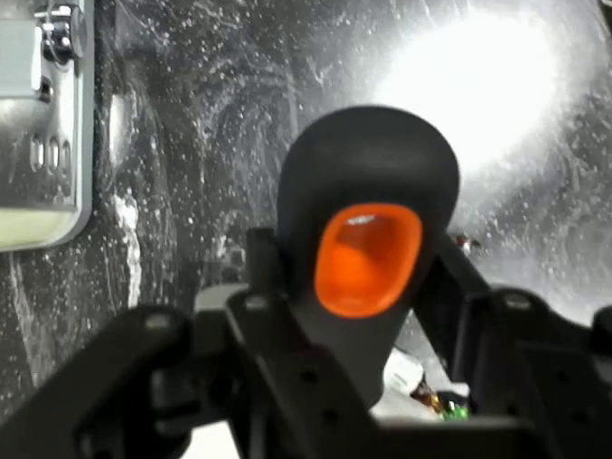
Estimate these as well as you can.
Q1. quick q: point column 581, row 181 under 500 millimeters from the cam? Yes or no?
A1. Yes.

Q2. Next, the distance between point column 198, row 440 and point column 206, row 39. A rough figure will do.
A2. I get 228 millimeters.

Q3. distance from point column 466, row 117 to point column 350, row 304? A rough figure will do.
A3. roughly 246 millimeters

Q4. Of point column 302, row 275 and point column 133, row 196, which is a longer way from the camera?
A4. Point column 133, row 196 is the farther one.

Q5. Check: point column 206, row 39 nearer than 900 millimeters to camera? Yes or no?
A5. Yes.

